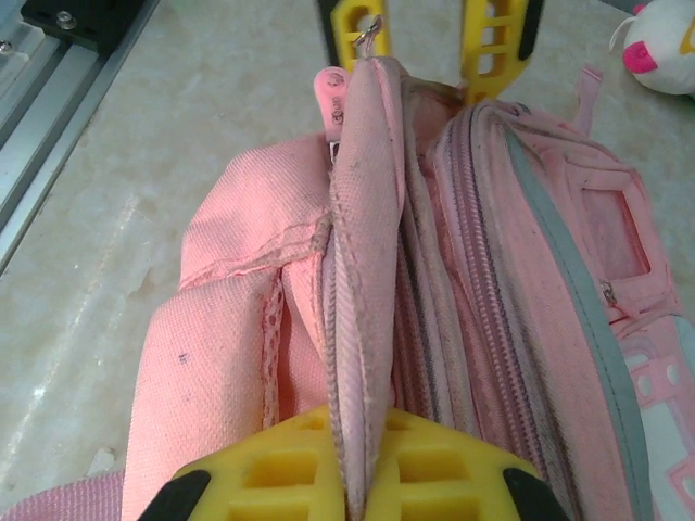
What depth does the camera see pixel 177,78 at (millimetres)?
358 mm

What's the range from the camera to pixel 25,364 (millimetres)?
261 mm

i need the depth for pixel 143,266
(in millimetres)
299 mm

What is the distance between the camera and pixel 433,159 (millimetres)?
146 mm

